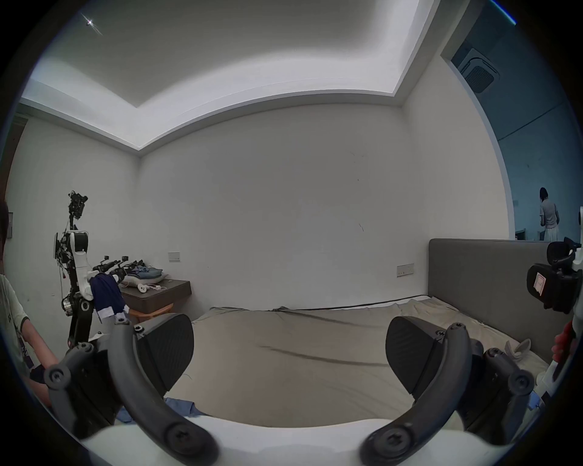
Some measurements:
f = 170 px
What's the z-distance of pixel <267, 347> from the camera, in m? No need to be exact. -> 0.83 m
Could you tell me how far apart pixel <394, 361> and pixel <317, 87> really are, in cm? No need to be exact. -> 185 cm
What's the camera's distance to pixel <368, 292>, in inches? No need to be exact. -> 51 in
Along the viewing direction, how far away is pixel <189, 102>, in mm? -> 1400 mm
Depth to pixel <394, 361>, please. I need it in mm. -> 64 mm
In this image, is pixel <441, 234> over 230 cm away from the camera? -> no
